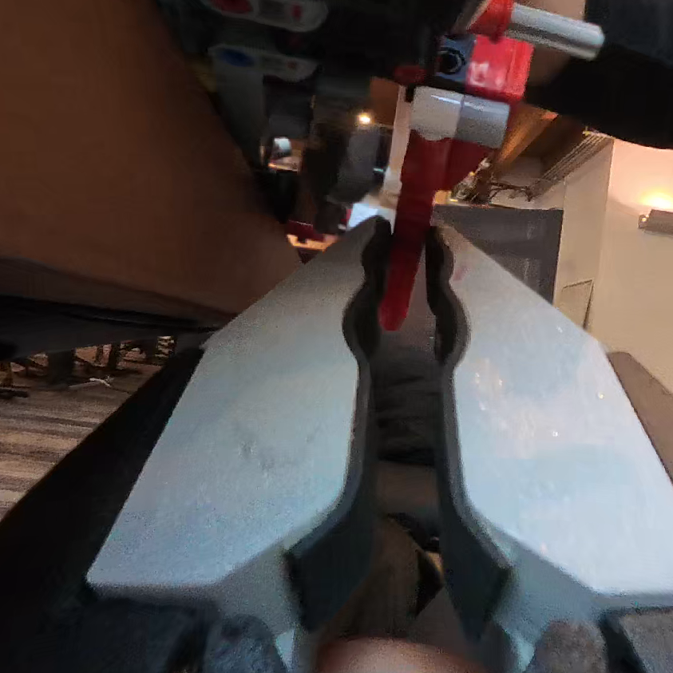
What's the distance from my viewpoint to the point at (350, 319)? 10.2cm
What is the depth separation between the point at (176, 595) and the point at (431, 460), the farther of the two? 99.8cm
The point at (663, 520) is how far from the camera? 6.9cm
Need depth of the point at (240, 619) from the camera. 6.8cm
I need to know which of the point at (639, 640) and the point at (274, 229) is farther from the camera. The point at (274, 229)
